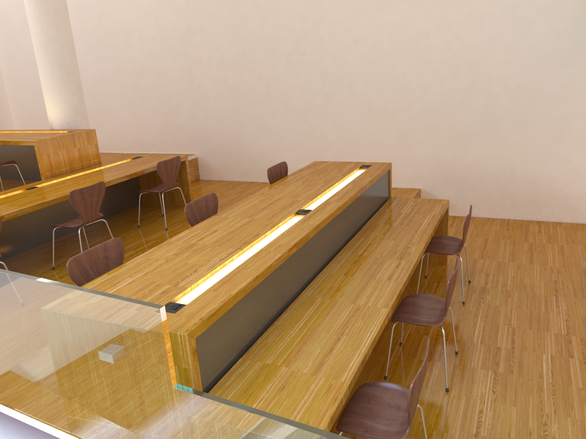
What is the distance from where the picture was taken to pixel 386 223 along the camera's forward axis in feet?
13.0

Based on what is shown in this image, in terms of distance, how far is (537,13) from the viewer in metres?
5.03

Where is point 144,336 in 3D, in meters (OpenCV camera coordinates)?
(-0.54, 0.42, 1.84)

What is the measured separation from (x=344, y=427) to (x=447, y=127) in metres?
4.33

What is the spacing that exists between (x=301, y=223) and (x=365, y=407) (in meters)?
1.20

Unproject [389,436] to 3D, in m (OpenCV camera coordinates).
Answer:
(0.40, 0.89, 2.08)

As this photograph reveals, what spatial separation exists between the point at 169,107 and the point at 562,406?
238 inches

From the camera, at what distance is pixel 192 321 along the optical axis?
6.55 ft

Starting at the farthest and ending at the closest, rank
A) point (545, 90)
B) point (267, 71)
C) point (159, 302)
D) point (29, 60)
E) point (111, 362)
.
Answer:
1. point (29, 60)
2. point (267, 71)
3. point (545, 90)
4. point (159, 302)
5. point (111, 362)

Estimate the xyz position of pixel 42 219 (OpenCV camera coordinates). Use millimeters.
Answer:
(-2430, 3, 4925)

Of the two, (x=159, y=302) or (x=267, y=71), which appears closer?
(x=159, y=302)

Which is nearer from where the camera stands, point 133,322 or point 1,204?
point 133,322

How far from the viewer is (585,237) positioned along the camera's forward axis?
16.5 feet

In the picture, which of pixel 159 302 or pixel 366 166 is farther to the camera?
pixel 366 166

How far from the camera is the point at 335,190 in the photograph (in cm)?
391

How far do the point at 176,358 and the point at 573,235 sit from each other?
4.57 metres

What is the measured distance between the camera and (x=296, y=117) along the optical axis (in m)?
6.43

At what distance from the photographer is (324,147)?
640 centimetres

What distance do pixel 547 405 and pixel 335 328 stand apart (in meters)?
1.29

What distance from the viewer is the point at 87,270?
260 cm

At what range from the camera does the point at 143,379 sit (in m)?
1.92

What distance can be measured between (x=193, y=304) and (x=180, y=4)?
220 inches

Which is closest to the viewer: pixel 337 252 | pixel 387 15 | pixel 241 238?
pixel 241 238
